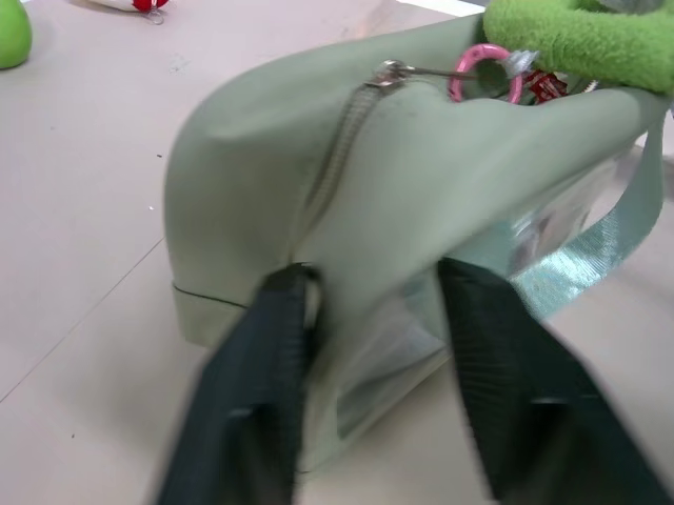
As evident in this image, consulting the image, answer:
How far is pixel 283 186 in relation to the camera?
0.386 feet

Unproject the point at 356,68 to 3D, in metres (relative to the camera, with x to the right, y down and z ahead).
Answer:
(0.006, -0.054, 0.121)

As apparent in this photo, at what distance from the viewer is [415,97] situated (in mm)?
111

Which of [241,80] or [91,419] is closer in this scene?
[241,80]

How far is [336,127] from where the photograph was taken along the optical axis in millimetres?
110

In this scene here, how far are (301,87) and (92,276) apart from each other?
19.7cm

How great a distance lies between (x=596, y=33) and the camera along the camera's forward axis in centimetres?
12.0

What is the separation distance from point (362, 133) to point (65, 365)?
19.8 cm

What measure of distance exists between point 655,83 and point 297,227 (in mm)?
111

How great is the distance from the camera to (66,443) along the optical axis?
18.7 cm

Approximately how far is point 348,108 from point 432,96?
0.023 meters

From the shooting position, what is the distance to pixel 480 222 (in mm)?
98

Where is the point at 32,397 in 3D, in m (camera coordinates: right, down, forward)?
(-0.147, 0.069, 0.199)

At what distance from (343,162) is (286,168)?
1.6cm

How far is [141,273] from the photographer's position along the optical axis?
25.3 centimetres

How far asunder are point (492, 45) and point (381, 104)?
0.047m

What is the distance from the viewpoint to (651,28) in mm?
117

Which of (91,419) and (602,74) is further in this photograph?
(91,419)

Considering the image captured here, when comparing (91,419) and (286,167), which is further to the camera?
(91,419)

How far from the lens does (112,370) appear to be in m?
0.211

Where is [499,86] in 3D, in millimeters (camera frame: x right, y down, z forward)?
(53, -54, 134)
